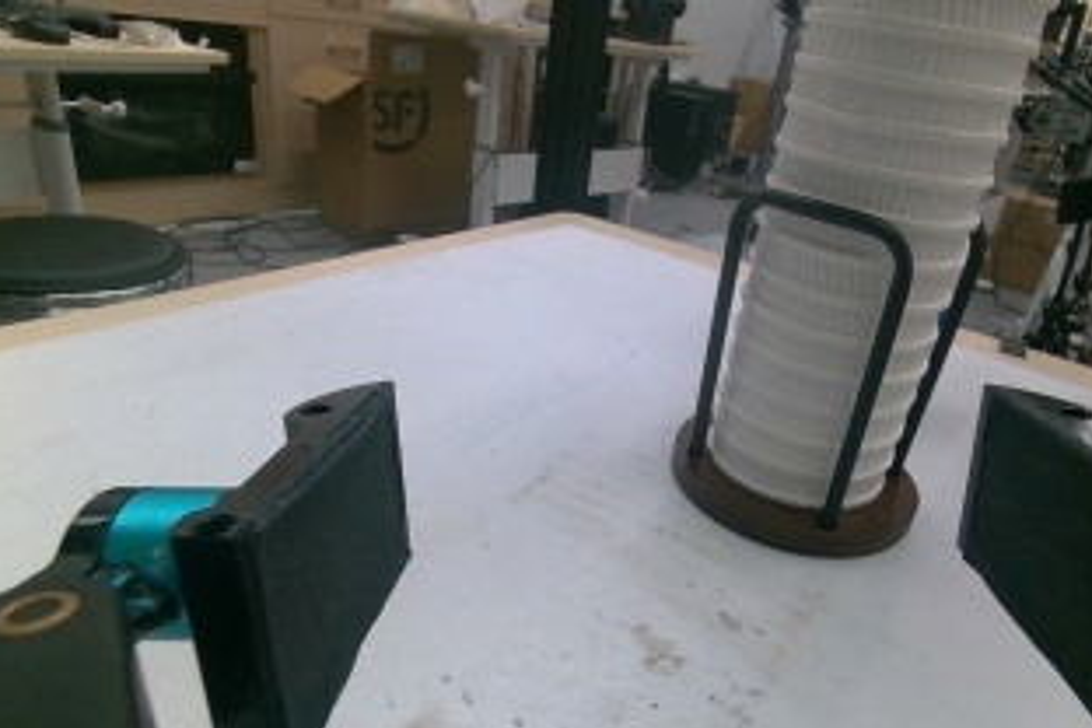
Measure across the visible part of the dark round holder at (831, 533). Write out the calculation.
Physical size ~ 12.6 cm
Edge pixels: (779, 548), (862, 216)
Apparent size = sqrt((862 - 779)**2 + (548 - 216)**2) = 342 px
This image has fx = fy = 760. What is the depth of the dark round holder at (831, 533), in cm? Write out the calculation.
Depth = focal length * physical size / apparent size = 760 * 12.6 / 342 = 28.0 cm
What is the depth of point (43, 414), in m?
0.306
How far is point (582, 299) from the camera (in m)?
0.518
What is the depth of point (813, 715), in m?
0.226
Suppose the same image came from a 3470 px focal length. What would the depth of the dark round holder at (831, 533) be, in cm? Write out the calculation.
Depth = focal length * physical size / apparent size = 3470 * 12.6 / 342 = 127.8 cm
